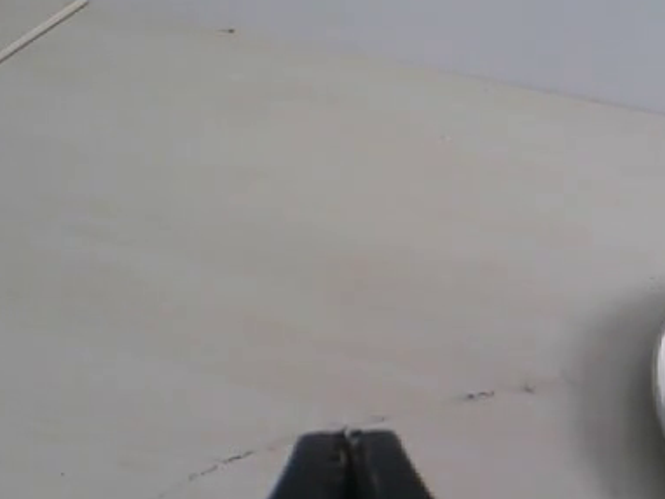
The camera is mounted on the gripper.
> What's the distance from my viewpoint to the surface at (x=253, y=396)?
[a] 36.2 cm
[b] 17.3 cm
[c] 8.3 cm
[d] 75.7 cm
[a]
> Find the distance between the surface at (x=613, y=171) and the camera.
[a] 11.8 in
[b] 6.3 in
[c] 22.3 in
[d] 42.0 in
[c]
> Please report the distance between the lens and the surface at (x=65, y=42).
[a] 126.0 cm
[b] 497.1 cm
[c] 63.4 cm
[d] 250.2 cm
[c]
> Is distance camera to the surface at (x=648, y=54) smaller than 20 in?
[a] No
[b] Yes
[a]
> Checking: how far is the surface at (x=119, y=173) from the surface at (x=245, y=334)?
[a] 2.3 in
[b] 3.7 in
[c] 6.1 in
[c]
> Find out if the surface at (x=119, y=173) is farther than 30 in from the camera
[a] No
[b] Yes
[a]
